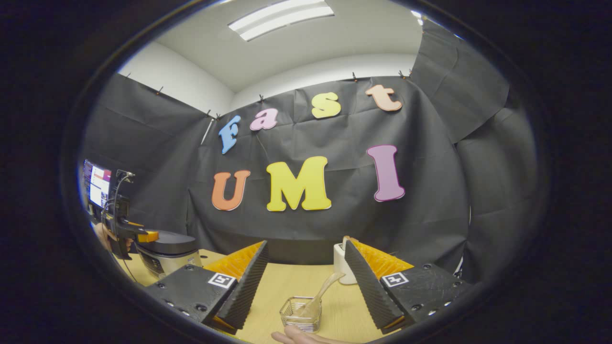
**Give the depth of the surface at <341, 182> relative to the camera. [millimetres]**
About 728 millimetres

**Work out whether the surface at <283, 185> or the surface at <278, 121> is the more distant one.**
The surface at <278, 121>

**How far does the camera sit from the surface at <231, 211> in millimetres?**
About 906 millimetres

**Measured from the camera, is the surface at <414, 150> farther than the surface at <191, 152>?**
No

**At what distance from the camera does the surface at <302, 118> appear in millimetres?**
About 934 millimetres

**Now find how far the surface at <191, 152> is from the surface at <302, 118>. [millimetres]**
About 1035 millimetres

